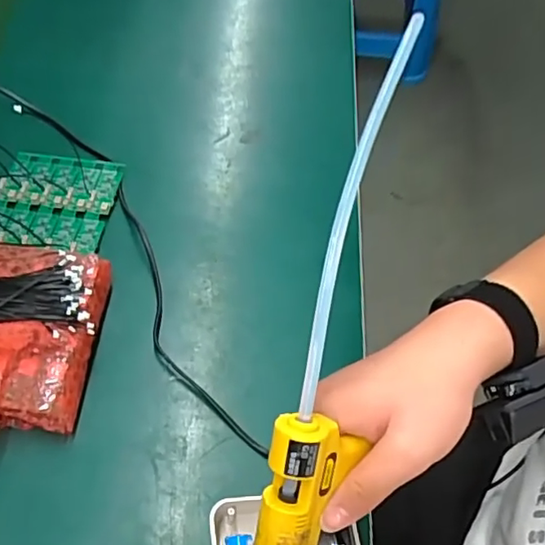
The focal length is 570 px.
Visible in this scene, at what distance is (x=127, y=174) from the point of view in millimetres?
615

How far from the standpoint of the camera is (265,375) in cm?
49.5

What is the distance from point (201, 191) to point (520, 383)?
374 mm

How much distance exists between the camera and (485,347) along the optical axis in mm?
358

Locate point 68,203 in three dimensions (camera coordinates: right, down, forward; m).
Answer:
(-0.207, -0.067, 0.579)

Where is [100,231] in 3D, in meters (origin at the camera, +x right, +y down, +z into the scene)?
(-0.172, -0.039, 0.567)

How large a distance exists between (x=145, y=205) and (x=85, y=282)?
0.435 ft

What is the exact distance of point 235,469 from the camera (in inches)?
16.92

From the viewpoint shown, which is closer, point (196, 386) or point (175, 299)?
point (196, 386)

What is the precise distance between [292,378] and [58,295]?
0.212 meters

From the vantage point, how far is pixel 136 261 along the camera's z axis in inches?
21.55

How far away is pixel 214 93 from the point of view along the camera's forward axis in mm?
718

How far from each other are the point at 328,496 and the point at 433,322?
130 mm

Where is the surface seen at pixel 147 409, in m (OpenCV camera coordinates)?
(-0.104, 0.114, 0.453)

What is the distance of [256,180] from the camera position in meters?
0.643

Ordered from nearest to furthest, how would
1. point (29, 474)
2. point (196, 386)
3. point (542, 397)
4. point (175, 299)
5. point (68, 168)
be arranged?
point (542, 397), point (29, 474), point (196, 386), point (175, 299), point (68, 168)

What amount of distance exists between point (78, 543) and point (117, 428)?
0.095m

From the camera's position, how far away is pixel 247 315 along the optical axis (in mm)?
531

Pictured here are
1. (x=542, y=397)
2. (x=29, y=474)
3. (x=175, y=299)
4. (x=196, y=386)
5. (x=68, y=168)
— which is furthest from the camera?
(x=68, y=168)

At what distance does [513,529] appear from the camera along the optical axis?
415 mm

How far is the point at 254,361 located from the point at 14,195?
0.301 m

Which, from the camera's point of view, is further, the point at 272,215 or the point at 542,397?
the point at 272,215

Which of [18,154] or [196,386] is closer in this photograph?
[196,386]
